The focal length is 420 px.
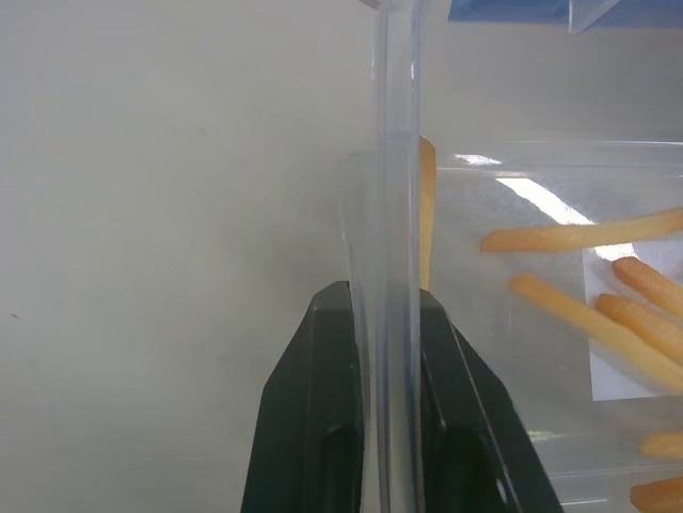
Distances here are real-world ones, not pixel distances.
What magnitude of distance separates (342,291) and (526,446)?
4.0 centimetres

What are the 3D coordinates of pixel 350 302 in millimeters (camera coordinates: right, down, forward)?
(2, 8, 78)

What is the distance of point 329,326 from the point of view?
0.073m

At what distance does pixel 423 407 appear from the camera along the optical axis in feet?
0.214

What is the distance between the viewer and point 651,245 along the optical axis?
14.0 cm

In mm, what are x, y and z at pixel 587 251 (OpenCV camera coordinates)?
(82, -2, 139)

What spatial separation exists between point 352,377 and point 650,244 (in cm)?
12.9

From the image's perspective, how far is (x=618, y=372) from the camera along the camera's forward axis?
133 mm

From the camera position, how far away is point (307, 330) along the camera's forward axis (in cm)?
7.4

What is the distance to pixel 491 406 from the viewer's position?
63 millimetres

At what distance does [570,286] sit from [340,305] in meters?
0.096

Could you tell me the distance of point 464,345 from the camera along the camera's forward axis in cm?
7.2

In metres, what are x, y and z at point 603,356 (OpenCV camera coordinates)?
(0.084, 0.032, 0.134)

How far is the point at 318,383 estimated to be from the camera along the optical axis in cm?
6.3

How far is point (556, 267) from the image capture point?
139mm
